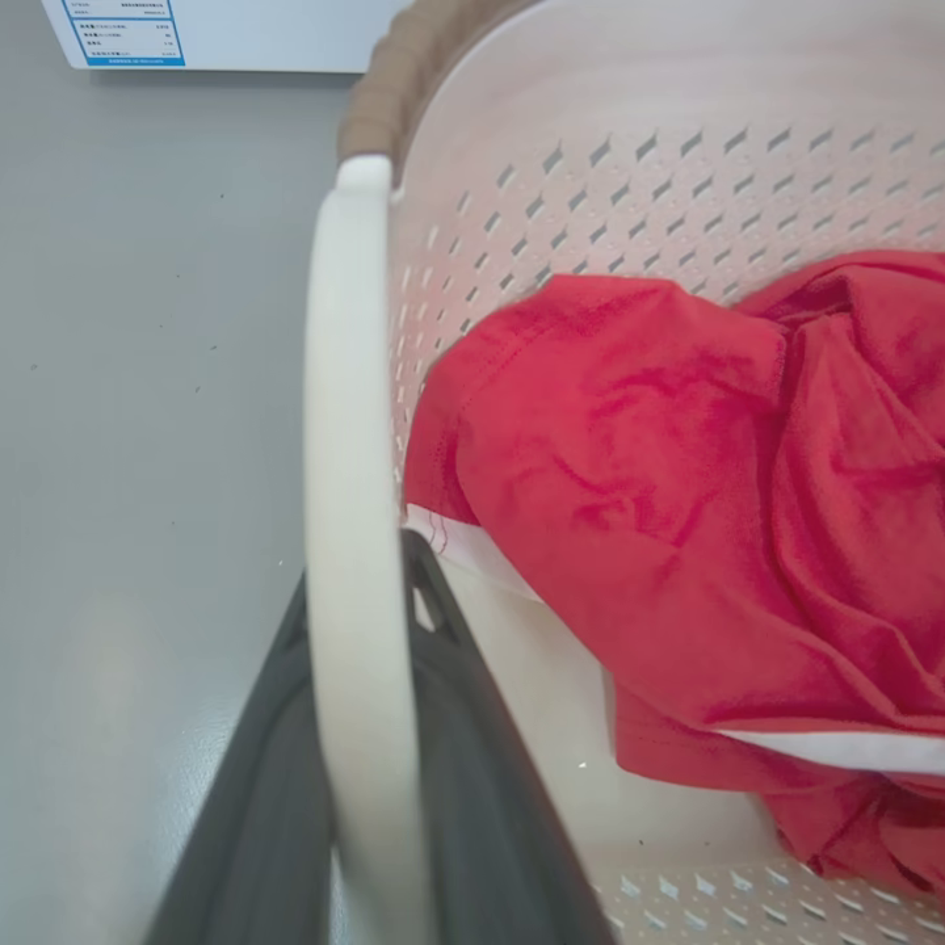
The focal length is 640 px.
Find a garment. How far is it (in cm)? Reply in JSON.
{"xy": [843, 494], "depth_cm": 18.3}
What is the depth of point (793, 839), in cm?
19.0
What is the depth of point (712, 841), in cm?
20.2
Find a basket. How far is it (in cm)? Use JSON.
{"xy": [704, 142], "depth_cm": 16.1}
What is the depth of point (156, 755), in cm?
21.8
